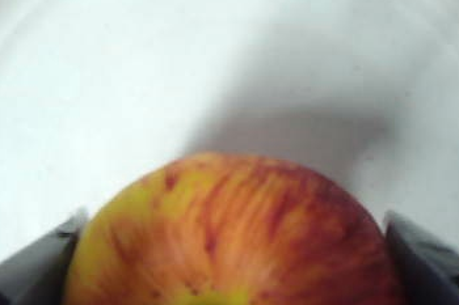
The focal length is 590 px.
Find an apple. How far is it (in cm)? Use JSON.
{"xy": [228, 269], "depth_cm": 9.1}
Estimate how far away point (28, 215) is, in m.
0.163
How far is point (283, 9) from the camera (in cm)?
14.9
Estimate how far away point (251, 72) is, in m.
0.156
